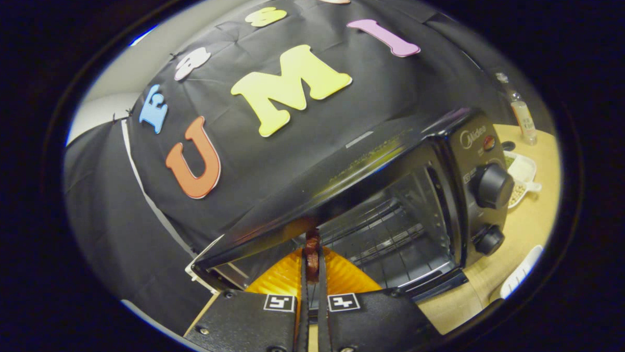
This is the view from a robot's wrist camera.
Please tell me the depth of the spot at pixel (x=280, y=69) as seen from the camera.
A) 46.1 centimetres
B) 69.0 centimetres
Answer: A)
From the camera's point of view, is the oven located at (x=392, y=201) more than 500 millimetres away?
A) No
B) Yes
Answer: A)
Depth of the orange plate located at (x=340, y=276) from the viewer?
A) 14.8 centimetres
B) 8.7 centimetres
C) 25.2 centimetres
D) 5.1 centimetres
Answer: B)
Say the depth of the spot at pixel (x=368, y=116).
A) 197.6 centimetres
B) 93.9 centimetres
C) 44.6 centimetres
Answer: C)
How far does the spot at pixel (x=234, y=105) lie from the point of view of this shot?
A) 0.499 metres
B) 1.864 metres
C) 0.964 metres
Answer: A)
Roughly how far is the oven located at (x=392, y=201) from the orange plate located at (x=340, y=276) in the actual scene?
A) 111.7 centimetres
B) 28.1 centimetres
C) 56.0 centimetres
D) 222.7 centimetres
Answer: B)
